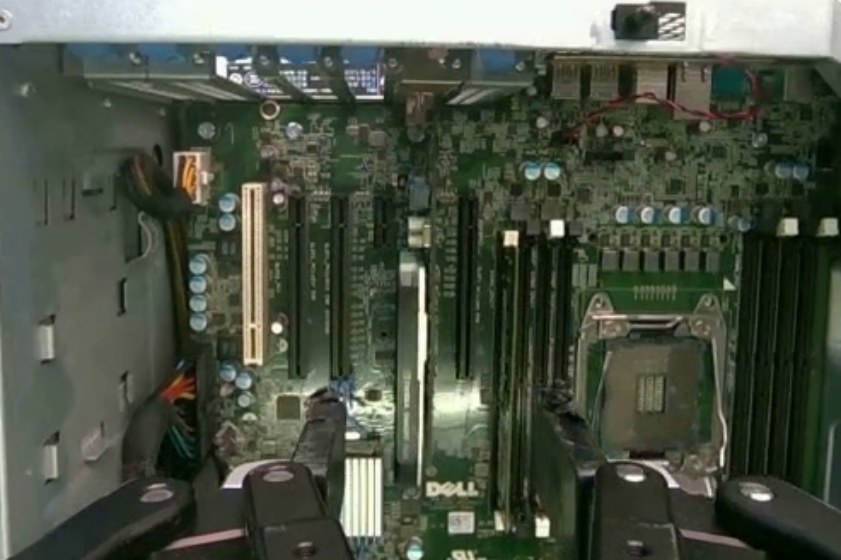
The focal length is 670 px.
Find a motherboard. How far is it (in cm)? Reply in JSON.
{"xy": [340, 248], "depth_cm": 32.8}
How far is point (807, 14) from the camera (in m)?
0.177
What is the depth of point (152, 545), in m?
0.087
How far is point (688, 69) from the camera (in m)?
0.298
